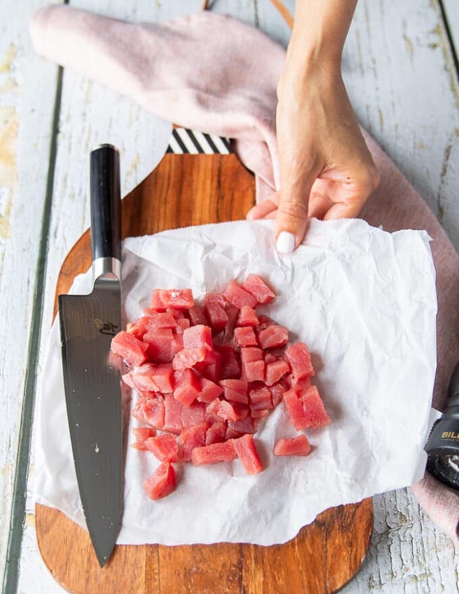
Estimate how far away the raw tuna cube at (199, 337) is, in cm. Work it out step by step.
Opposite edges: (182, 337), (211, 337)
True size: about 2.1 cm
Size in the image = 211 - 182 = 29 px
Focal length: about 840 px
Depth = focal length * true size / size in the image = 840 * 2.1 / 29 = 60.8 cm
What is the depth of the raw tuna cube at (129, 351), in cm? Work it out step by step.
Opposite edges: (113, 338), (146, 360)
True size: about 3.0 cm
Size in the image = sqrt((146 - 113)^2 + (360 - 338)^2) = 40 px
Depth = focal length * true size / size in the image = 840 * 3.0 / 40 = 63.0 cm
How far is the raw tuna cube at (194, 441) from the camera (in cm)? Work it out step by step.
Opposite edges: (208, 425), (181, 453)
True size: about 2.8 cm
Size in the image = sqrt((208 - 181)^2 + (453 - 425)^2) = 39 px
Depth = focal length * true size / size in the image = 840 * 2.8 / 39 = 60.3 cm
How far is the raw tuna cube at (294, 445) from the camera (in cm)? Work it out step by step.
Opposite edges: (274, 447), (311, 447)
True size: about 2.7 cm
Size in the image = 311 - 274 = 37 px
Depth = focal length * true size / size in the image = 840 * 2.7 / 37 = 61.3 cm
